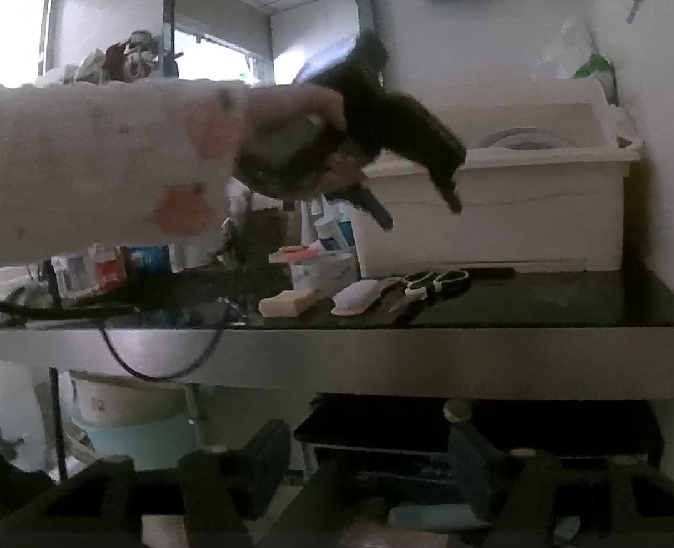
distance from camera to point x=501, y=15: 30.6 in
farther object (point x=311, y=298 | point x=124, y=191): point x=311, y=298
farther target (point x=84, y=155, point x=501, y=64): point x=501, y=64
est. distance point x=673, y=162 to point x=501, y=15: 22.2 in
point x=673, y=162 distance from lens: 14.9 in
sensor-to-point x=419, y=258 distance: 24.7 in
est. distance point x=419, y=258 to point x=501, y=64: 18.7 in
measured distance point x=124, y=191 to point x=84, y=155: 1.5 in
